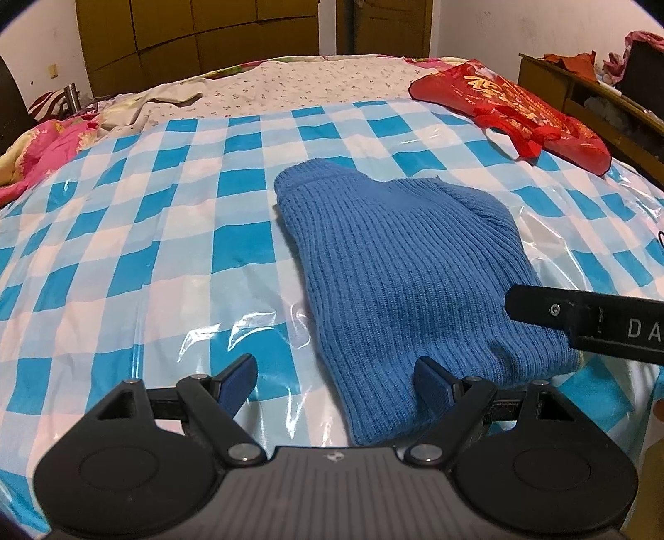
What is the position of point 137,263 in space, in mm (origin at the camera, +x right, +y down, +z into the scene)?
(-186, -23, 251)

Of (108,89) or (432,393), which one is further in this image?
(108,89)

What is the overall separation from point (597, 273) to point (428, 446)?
0.958ft

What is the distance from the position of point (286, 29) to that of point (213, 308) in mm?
2232

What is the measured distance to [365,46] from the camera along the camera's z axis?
208.6 centimetres

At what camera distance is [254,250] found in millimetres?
257

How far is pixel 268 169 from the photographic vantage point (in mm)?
351

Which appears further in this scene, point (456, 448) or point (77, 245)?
point (77, 245)

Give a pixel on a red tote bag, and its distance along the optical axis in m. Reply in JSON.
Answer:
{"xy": [511, 108], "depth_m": 0.441}

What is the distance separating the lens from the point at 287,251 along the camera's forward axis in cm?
25.6

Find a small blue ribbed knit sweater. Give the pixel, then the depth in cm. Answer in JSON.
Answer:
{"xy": [399, 257], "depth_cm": 18.9}

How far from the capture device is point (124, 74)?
1.391 metres

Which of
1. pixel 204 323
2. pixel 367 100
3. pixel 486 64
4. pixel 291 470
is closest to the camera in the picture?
pixel 291 470

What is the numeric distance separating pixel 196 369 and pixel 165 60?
2.297 m

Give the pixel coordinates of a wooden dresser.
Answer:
(589, 91)

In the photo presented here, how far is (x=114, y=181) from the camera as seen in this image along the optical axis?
354mm

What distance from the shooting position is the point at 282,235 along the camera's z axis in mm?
270

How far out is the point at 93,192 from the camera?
13.54 inches

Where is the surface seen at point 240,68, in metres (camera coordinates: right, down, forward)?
(-0.330, -0.770, 0.851)
